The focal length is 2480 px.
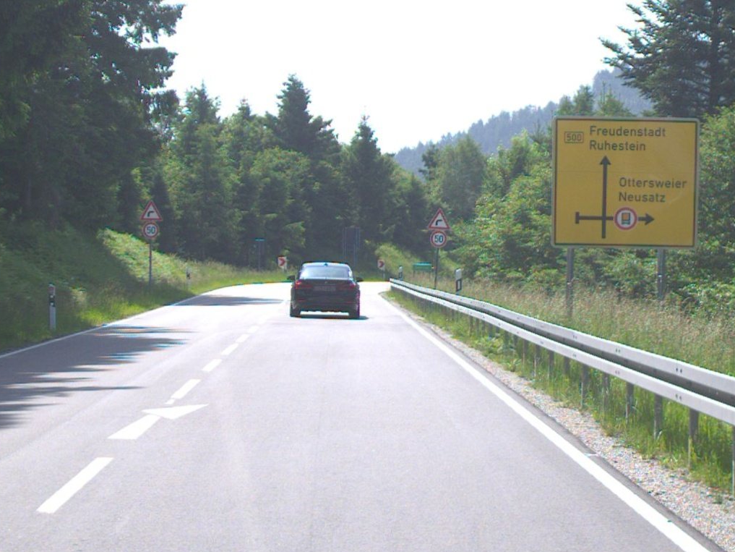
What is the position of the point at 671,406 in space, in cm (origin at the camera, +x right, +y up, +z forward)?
(262, -112, 2136)

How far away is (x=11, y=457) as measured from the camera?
18.4 meters

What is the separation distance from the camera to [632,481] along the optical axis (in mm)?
16846

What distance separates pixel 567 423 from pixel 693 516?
785cm

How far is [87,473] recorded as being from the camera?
55.8ft

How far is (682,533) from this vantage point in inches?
536

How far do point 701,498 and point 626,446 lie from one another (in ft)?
13.4

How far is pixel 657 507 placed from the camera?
15.1 meters

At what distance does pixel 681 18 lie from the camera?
73950mm

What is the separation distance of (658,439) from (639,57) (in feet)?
180

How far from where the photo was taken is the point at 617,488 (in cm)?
1619

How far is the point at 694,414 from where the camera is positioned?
20.4 meters

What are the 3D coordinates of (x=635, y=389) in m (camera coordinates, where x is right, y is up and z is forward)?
(2.38, -1.00, 22.02)

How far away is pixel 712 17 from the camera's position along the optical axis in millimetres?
72707

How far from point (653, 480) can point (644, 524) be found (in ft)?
9.96

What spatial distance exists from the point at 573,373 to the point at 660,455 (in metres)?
10.7

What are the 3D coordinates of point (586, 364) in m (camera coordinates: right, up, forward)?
(2.47, -1.00, 27.99)
